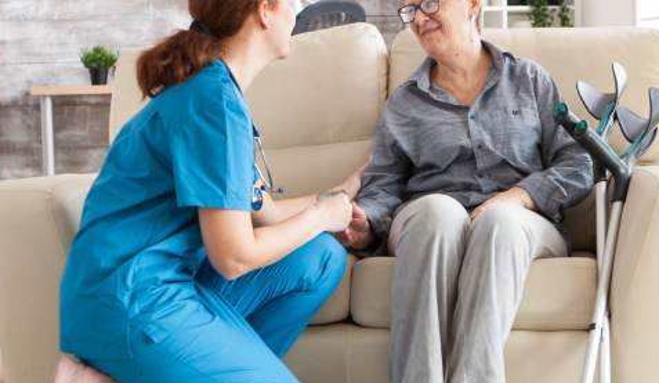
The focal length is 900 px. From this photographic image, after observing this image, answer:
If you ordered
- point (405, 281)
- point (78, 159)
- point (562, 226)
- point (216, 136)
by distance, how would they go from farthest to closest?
point (78, 159)
point (562, 226)
point (405, 281)
point (216, 136)

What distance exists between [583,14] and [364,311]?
336 cm

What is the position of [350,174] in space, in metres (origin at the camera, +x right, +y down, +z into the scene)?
(0.06, -0.04, 2.42)

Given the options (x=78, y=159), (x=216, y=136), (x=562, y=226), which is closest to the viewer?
(x=216, y=136)

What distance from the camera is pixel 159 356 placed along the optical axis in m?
1.56

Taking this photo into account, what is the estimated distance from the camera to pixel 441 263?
5.79 feet

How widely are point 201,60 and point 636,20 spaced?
318 cm

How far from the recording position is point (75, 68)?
15.6 feet

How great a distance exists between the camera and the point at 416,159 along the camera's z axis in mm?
2159

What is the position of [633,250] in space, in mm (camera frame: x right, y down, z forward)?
(605, 118, 1787)

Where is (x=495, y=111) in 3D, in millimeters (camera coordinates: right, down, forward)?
(388, -187, 2093)

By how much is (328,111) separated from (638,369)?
1.05 m

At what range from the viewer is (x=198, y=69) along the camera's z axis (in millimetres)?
1560

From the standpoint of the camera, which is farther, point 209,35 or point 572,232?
point 572,232

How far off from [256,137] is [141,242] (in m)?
0.29

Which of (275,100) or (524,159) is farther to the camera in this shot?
(275,100)

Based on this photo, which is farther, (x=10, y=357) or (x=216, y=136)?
(x=10, y=357)

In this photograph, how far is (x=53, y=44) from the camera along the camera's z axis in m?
4.71

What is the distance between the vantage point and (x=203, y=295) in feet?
5.42

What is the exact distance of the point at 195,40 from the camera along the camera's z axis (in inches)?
61.8

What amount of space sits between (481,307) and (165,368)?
0.59 meters

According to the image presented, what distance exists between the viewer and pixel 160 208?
1576 millimetres

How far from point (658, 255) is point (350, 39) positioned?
1.04 m
